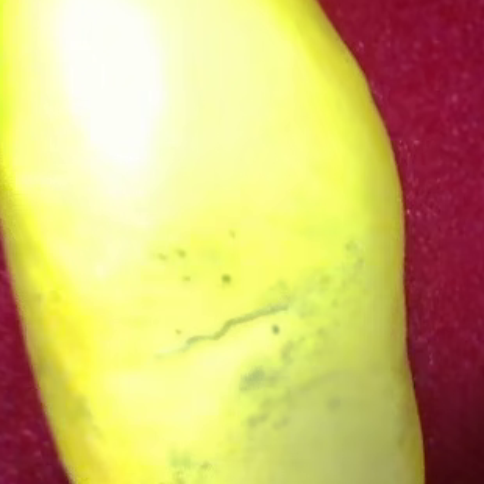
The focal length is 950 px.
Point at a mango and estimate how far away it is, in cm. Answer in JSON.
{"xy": [185, 213], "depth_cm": 11.6}
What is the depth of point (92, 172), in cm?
11.6
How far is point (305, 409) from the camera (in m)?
0.12
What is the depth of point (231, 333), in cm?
12.1
